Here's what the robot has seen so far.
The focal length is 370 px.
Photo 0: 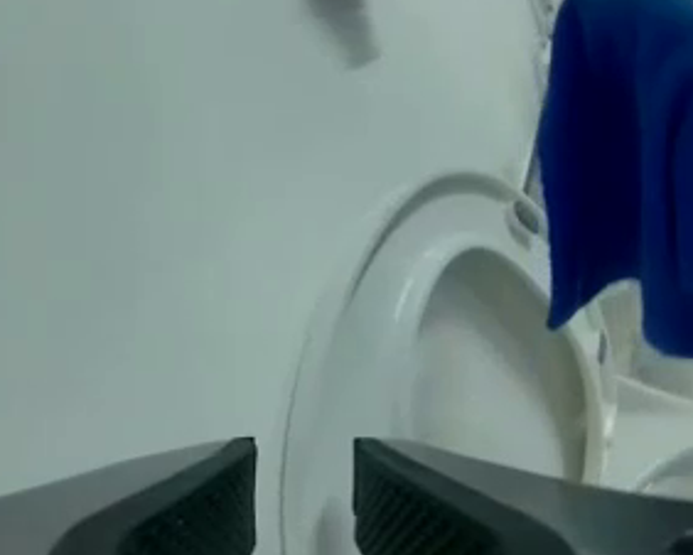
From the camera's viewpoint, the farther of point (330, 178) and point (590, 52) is point (330, 178).
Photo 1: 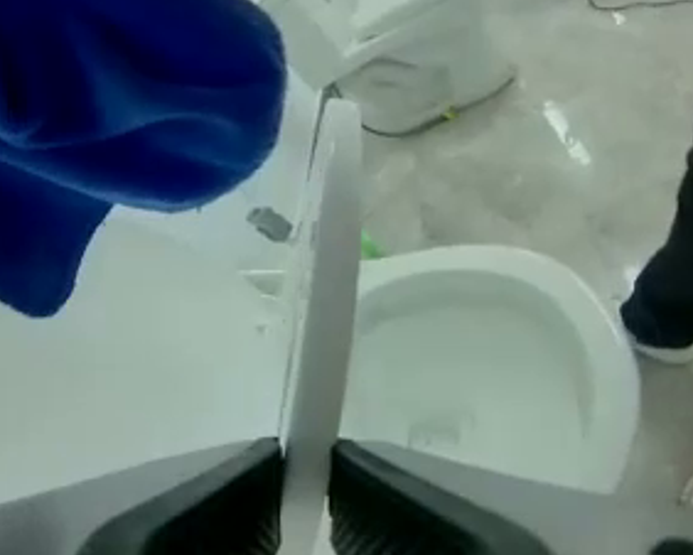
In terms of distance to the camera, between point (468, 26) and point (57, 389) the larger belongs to point (468, 26).
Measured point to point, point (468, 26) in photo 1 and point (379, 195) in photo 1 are 60.4 centimetres apart.
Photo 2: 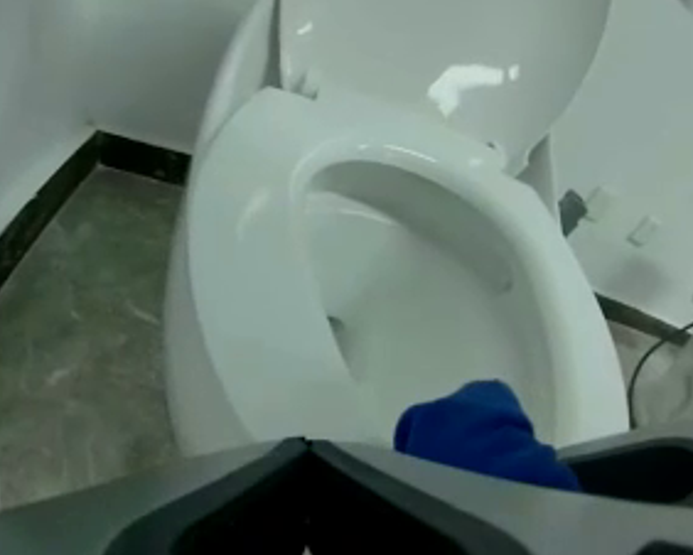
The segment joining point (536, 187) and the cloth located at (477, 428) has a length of 39.1 centimetres.
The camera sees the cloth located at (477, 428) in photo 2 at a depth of 14.3 centimetres.
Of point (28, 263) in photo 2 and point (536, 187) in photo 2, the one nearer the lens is point (536, 187) in photo 2.
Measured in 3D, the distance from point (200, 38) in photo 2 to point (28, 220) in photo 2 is 47.1 centimetres.
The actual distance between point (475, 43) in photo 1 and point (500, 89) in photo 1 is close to 19.0 centimetres.
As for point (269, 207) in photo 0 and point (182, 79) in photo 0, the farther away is point (269, 207) in photo 0.
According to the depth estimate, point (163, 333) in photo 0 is 33.0 centimetres from the camera.
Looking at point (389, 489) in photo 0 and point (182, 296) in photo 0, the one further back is point (182, 296) in photo 0.
